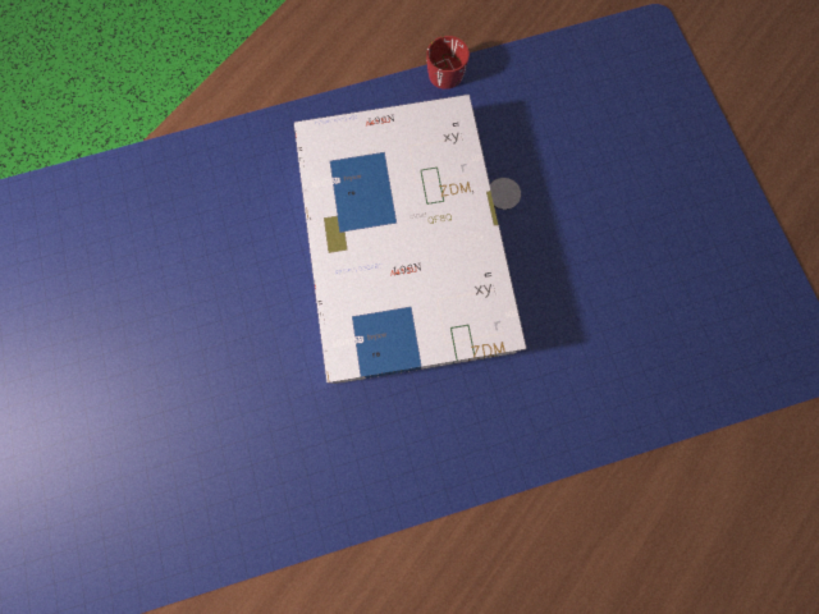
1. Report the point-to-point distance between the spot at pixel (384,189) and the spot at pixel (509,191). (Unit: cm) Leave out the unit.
9.8
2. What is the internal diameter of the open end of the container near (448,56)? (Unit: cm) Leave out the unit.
3.0
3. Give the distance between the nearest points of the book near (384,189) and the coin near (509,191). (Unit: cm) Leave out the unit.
0.4
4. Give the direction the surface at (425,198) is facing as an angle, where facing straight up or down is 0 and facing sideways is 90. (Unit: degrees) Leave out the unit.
0
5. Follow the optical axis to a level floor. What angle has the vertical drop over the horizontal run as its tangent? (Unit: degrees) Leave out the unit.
78
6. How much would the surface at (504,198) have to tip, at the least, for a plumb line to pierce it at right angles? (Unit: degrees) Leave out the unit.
0
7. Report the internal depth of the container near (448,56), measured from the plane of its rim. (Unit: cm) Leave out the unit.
1.8
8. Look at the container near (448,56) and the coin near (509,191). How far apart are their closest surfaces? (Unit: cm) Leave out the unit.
8.6
